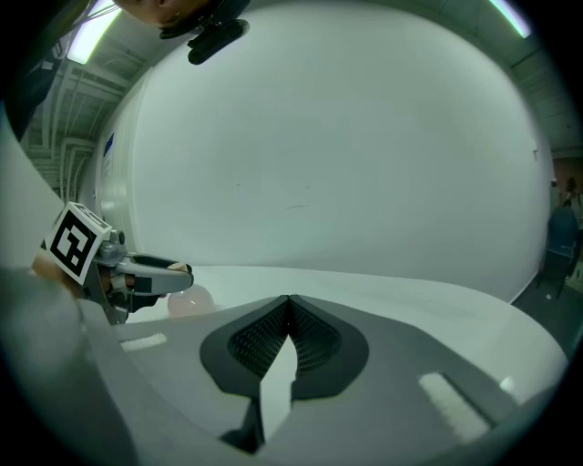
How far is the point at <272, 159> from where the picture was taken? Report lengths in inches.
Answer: about 13.7 in
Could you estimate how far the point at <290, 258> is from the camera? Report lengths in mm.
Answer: about 383 mm
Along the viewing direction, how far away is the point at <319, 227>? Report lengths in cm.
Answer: about 35.9 cm
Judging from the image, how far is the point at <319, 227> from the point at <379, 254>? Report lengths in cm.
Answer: about 18.9 cm
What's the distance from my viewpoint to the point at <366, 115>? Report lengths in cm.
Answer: about 28.8 cm
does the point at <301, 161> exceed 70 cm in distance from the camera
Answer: nope
